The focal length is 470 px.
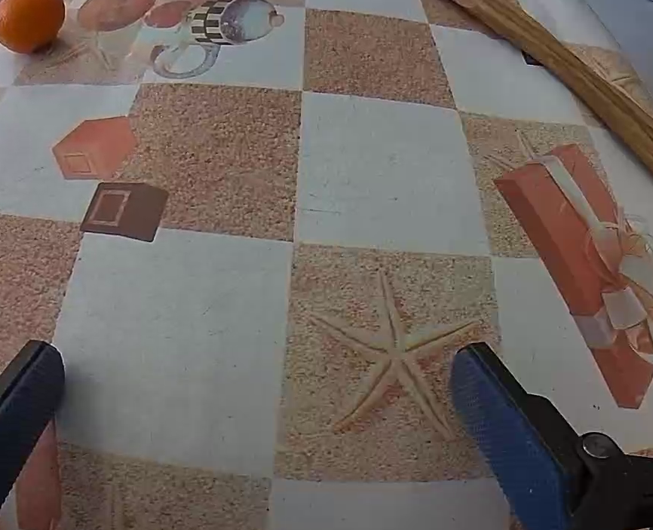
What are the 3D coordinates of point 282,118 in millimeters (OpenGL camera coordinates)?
(-15, 51, -157)

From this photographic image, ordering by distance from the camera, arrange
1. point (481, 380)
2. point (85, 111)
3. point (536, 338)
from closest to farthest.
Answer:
point (481, 380)
point (536, 338)
point (85, 111)

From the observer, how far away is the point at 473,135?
165 millimetres

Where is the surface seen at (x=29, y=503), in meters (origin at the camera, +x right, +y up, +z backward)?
(-0.069, -0.062, -0.087)

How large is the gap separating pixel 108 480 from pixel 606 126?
226 mm

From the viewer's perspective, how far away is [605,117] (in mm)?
171

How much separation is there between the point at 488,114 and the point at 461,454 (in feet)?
0.416

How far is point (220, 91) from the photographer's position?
0.161 meters

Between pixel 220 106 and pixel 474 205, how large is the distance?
9.5 centimetres

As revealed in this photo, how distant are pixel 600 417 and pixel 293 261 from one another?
0.342ft

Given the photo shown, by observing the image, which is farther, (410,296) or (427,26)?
(427,26)

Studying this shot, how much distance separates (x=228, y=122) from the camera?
0.503 feet

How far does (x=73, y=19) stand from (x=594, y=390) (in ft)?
0.868

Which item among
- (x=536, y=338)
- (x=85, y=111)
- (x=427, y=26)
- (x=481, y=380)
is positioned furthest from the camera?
(x=427, y=26)

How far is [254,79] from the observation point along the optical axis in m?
0.166

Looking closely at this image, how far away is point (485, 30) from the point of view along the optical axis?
20.5 cm

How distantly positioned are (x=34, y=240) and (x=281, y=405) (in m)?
0.089

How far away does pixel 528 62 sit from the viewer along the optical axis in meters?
0.194

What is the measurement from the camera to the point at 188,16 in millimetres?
185

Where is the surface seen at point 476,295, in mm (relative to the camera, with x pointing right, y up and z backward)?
(44, -10, -132)

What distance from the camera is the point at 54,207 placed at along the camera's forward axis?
128 millimetres

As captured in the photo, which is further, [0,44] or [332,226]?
[0,44]

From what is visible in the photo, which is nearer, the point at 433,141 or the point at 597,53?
the point at 433,141
